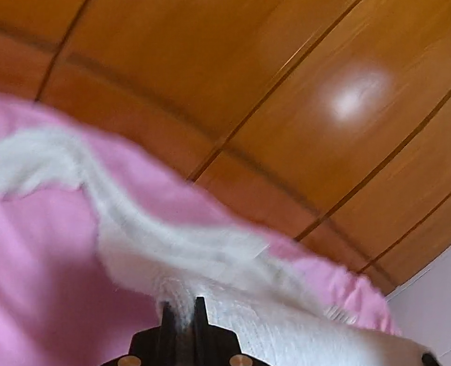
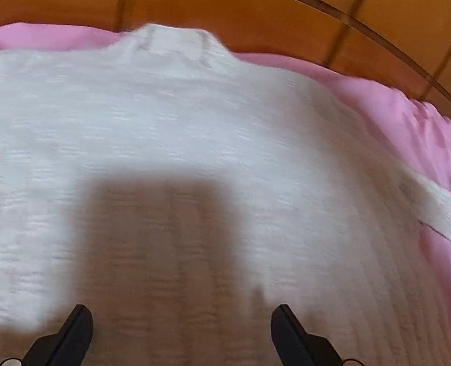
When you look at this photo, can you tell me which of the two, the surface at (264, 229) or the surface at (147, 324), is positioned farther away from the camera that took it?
the surface at (264, 229)
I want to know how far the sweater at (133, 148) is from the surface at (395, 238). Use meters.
0.214 metres
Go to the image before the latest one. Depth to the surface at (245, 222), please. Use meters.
0.803 metres
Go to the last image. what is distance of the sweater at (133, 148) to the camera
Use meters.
0.186 metres
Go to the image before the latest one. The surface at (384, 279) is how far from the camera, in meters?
1.125 metres
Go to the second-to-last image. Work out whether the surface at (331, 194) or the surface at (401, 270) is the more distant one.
the surface at (401, 270)
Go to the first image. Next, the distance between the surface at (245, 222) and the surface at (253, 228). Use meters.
0.034 metres
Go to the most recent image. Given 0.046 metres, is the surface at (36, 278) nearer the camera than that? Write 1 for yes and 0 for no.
0
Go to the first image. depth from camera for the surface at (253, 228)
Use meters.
0.780 metres
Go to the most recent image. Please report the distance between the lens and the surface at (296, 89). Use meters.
0.346 metres
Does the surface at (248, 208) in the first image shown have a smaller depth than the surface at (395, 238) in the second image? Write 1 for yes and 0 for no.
0
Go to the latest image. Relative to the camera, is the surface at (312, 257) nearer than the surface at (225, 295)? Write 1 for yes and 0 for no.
0
